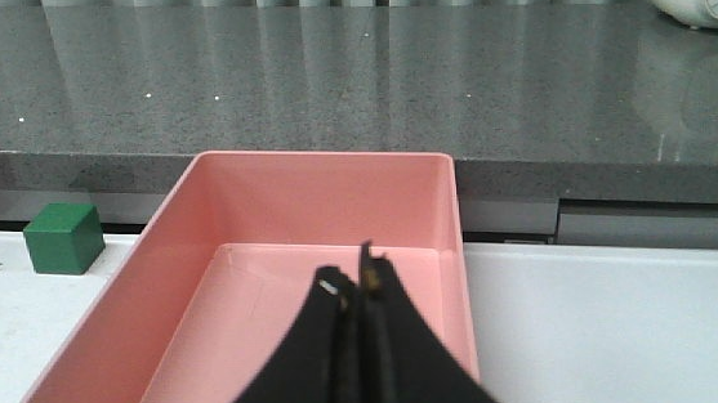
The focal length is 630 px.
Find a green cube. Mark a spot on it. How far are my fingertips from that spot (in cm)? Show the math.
Where the fingertips would meet: pixel (360, 312), depth ≈ 11.7 cm
Green cube: pixel (62, 236), depth ≈ 58.5 cm
Ahead = object depth − fingertip depth = 58.5 − 11.7 = 46.8 cm
Right of the fingertips ≈ -26.1 cm
Down from the fingertips ≈ 5.8 cm
Straight-line distance = √(ahead² + right² + down²) = √(46.8² + (-26.1)² + 5.8²) = 53.9 cm
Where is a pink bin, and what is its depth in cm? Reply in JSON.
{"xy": [206, 295], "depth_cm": 56.2}
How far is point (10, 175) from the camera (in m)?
0.65
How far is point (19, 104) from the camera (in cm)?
75.6
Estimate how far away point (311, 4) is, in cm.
120.6
